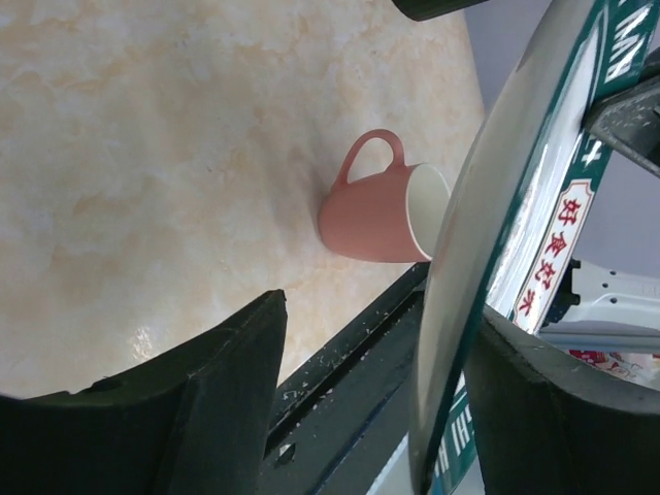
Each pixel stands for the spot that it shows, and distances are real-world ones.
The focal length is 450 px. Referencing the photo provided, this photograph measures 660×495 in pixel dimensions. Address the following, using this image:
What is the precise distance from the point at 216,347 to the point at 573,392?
0.229 ft

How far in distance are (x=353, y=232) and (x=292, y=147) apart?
0.302 feet

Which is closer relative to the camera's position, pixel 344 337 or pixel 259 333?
pixel 259 333

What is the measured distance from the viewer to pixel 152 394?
7.0 centimetres

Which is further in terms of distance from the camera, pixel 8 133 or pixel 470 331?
pixel 8 133

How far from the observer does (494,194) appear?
0.300 feet

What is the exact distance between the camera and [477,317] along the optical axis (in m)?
0.093

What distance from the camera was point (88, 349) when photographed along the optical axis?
261mm

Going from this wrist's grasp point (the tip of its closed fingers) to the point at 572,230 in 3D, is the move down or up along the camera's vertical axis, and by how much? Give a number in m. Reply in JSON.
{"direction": "up", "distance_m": 0.028}

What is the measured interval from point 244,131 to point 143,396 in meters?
0.311

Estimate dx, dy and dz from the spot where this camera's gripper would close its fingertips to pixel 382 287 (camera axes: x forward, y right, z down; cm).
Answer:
(33.6, 4.5, 2.4)

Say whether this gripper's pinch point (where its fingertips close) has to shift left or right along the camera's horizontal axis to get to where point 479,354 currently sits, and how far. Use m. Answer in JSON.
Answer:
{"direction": "right", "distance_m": 0.027}

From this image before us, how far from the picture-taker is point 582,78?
0.169 metres

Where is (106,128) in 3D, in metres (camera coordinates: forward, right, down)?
(0.278, -0.133, -0.071)

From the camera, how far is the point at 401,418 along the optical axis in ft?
1.573

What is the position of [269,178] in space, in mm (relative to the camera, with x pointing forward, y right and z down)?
(373, -49, -56)

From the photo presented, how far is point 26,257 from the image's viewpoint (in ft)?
0.796

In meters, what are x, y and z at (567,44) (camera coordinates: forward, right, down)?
(0.090, 0.050, -0.043)

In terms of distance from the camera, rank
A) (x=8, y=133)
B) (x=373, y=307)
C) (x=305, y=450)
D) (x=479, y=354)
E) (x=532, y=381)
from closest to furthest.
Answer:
(x=532, y=381), (x=479, y=354), (x=8, y=133), (x=305, y=450), (x=373, y=307)

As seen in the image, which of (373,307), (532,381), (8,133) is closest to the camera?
(532,381)

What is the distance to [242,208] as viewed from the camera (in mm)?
350

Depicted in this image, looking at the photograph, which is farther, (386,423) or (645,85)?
(386,423)

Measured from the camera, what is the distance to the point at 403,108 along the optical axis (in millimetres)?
547

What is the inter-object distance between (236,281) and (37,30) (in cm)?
18.9

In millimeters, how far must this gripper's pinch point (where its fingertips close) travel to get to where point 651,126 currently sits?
170

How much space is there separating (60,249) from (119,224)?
0.115 ft

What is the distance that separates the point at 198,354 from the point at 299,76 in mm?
360
